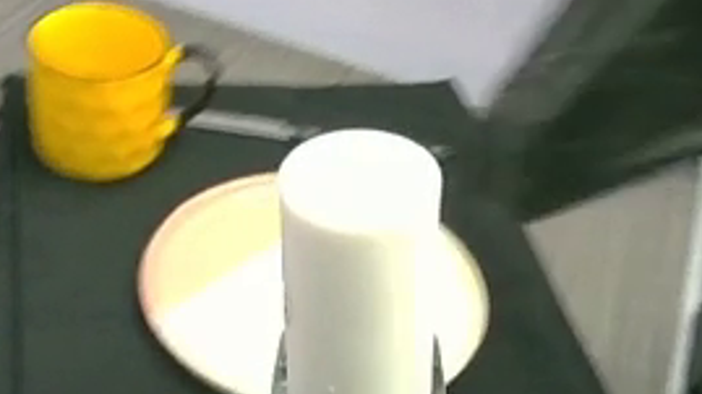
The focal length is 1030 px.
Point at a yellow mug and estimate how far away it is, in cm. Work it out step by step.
Location: (103, 58)
Edges: (56, 171), (148, 17)
Size in pixels = sqrt((148 - 56)^2 + (171 - 17)^2) = 179 px
Real size: about 11.8 cm
Distance from the camera = focal length * real size / size in pixels = 1030 * 11.8 / 179 = 67.9 cm
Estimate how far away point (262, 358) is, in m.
0.578
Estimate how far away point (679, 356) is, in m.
0.666
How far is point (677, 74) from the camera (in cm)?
11.0
